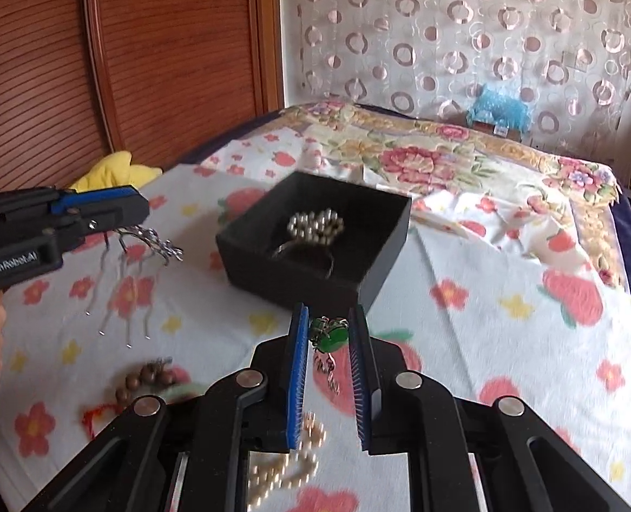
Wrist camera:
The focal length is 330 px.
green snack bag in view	no
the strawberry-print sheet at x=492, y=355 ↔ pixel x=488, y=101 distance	191cm
